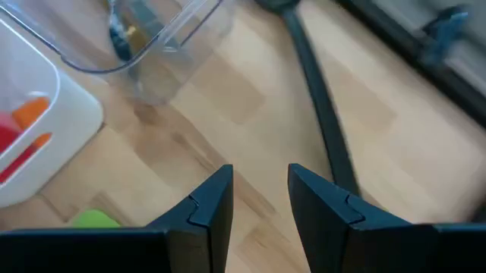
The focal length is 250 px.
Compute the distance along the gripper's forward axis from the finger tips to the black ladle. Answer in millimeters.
approx. 178 millimeters
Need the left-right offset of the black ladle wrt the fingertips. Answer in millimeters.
60 millimeters to the right
